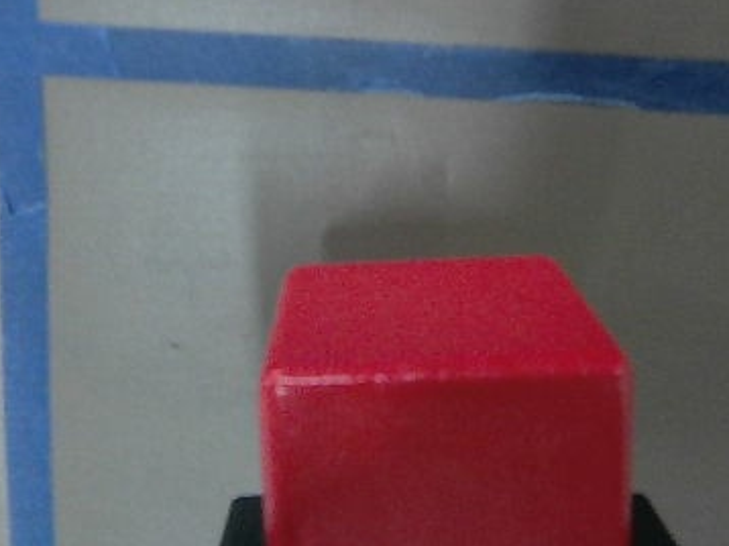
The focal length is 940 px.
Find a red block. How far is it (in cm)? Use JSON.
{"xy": [446, 402], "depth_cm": 12.8}
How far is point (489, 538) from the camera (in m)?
0.131
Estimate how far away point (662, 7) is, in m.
0.176
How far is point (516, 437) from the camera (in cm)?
12.9
